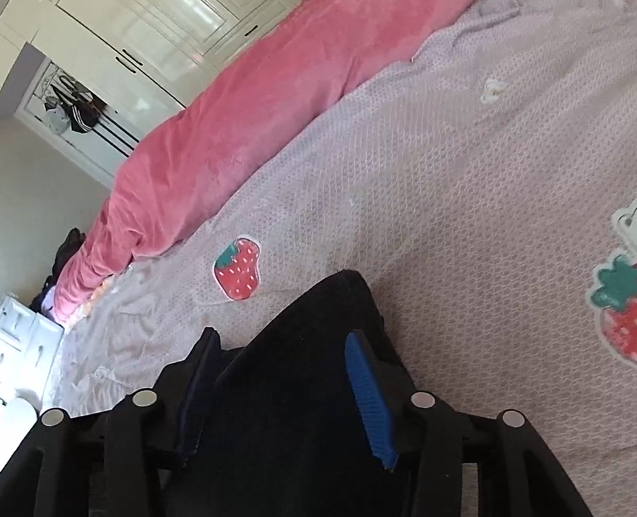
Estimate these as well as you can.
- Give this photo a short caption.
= Gripper holding black cloth over a bed
- Find out if the spot at 169,268 is farther than 300mm from the camera
(yes/no)
= Yes.
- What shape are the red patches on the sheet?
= Strawberry-shaped
- what is distance of the bedspread at 469,176 to the camera
Measure in mm. Digits only.
= 186
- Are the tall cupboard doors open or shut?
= Shut
- What's the range from the camera to the spot at 461,144 (mm)? Digits only.
= 203
